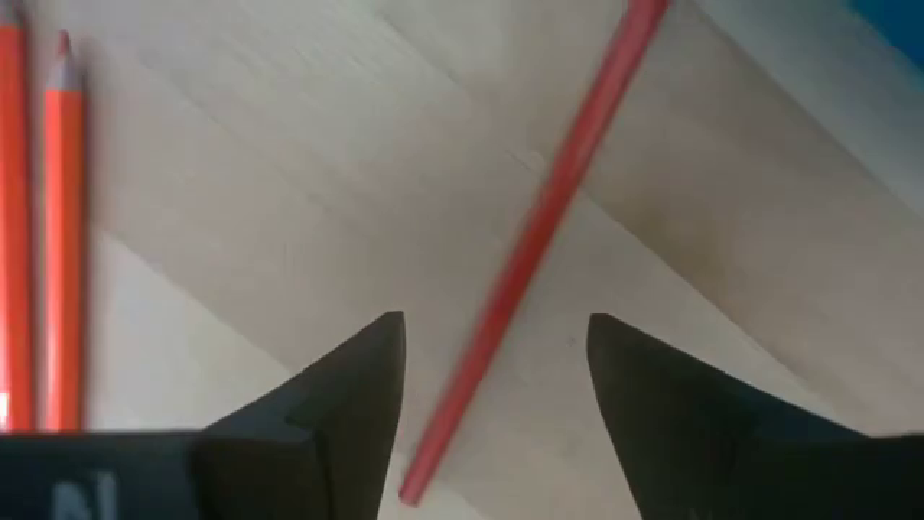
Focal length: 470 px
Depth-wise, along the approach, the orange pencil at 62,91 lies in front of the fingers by 0.035m.
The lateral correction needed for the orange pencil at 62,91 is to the left.
